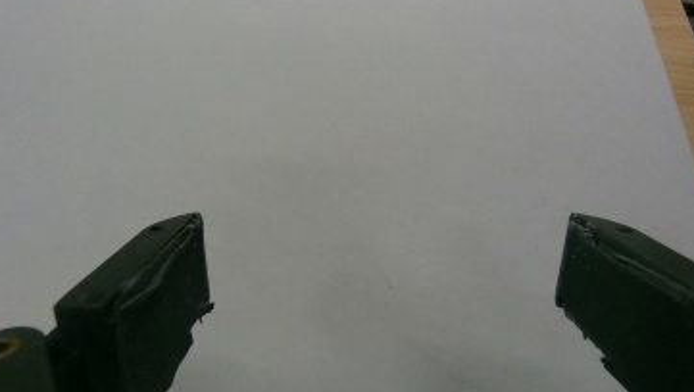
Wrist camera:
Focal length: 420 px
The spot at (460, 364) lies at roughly 12.7 cm from the camera.
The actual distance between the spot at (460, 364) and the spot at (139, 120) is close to 17.2 cm.
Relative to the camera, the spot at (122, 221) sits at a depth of 15.9 cm.
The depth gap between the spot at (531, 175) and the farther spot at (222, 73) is 4.1 cm.
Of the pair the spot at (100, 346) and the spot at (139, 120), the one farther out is the spot at (139, 120).
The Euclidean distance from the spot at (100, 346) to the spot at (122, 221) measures 11.2 cm.
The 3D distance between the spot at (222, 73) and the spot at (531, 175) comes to 15.6 cm.
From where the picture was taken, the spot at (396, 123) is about 19.2 cm away.
